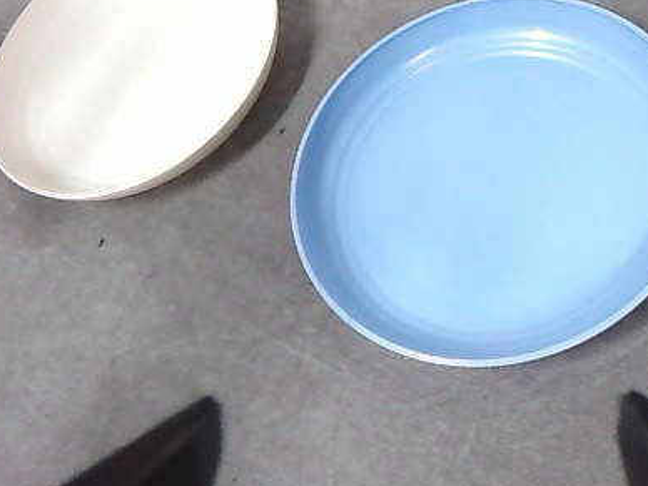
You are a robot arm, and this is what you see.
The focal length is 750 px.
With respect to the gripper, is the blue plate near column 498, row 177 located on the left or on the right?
The answer is right.
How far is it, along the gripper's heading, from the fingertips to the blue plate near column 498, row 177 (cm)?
Approximately 25.8 cm.
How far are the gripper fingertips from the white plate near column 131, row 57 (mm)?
Estimated at 429 mm.
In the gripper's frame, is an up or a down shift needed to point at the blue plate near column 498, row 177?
It's down in the gripper's frame.
